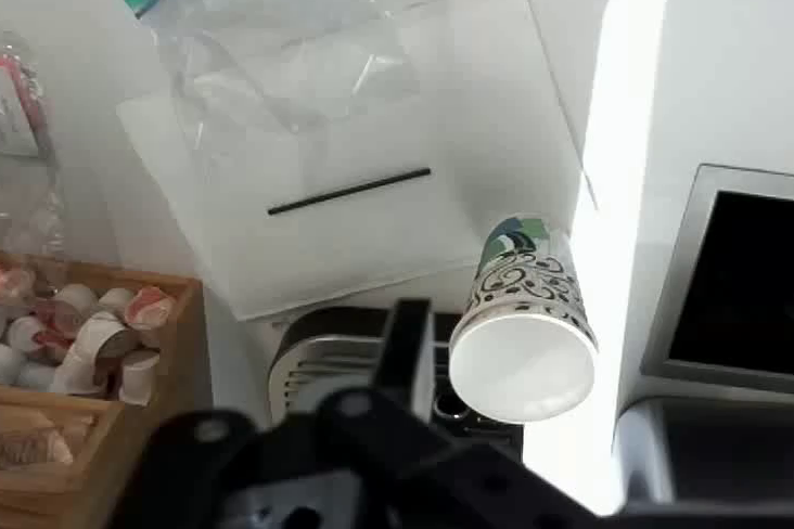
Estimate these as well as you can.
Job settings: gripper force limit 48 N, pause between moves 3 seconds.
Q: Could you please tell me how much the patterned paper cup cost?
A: I can't tell its price from the photo.
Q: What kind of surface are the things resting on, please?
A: A white, flat surface.
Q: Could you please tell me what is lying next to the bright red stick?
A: The stick is black, not red; a clear plastic bag is near it.
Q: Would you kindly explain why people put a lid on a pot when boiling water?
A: A lid keeps the heat in, so the water boils faster.
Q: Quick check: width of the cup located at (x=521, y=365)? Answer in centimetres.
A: 7.1 centimeters
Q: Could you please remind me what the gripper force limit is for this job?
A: 48 N.
